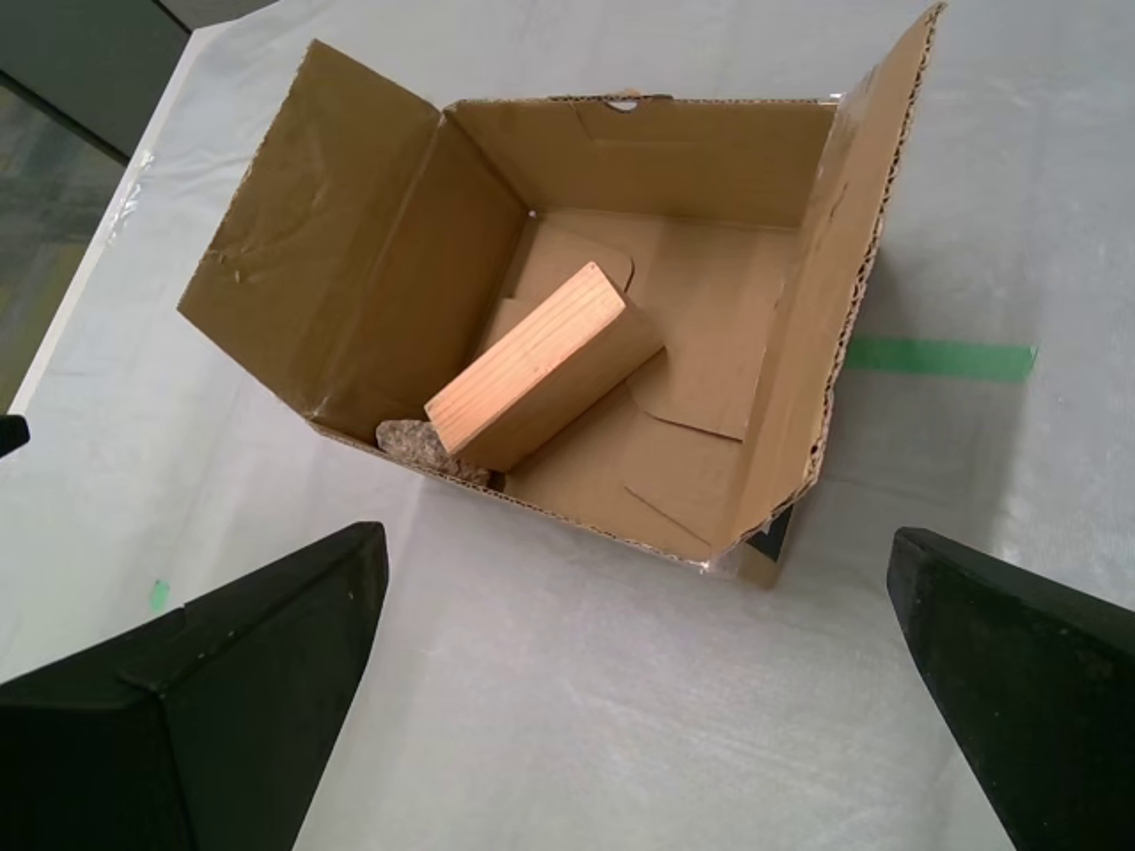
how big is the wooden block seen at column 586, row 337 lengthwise Best guess, 12.2cm.
